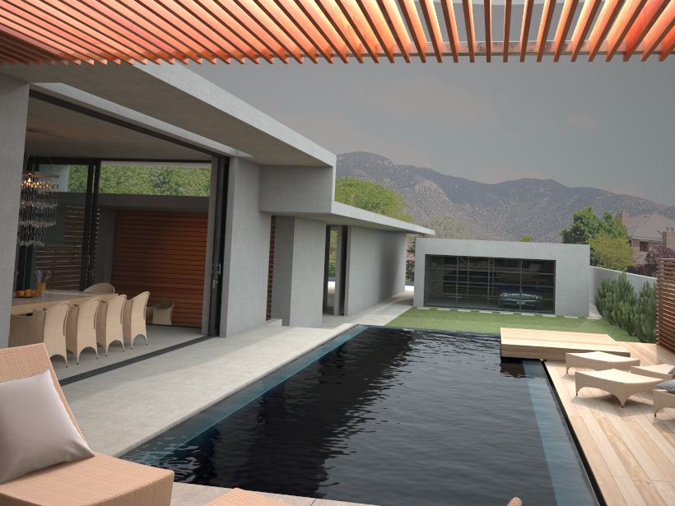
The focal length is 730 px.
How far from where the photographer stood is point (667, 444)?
7.14m

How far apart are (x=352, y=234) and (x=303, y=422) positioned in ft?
56.3

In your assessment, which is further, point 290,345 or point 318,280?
point 318,280

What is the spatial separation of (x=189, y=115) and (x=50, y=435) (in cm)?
563

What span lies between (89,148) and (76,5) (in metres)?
9.38

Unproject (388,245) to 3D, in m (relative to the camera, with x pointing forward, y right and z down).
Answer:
(32.64, 2.26, -0.34)

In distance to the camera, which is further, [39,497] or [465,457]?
[465,457]

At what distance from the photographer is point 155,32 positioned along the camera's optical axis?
15.1 ft

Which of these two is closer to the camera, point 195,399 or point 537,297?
point 195,399

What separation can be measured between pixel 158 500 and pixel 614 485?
3723mm

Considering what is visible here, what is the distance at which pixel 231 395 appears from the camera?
8.56 metres

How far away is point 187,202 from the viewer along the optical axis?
588 inches

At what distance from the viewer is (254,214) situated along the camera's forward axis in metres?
14.4

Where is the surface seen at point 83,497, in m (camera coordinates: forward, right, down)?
(3.51, -1.17, 1.12)

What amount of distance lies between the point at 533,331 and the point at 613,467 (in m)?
7.98

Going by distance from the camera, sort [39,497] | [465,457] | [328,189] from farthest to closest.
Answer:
[328,189], [465,457], [39,497]

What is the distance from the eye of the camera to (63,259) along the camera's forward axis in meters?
14.8

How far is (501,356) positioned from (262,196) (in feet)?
18.4

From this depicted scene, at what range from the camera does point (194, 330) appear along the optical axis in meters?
13.9

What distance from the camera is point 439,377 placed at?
10265mm

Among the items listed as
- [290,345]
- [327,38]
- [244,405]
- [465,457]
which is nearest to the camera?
[327,38]

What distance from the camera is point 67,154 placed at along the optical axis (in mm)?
14165

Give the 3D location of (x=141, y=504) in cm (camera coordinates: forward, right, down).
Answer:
(369, -95, 121)
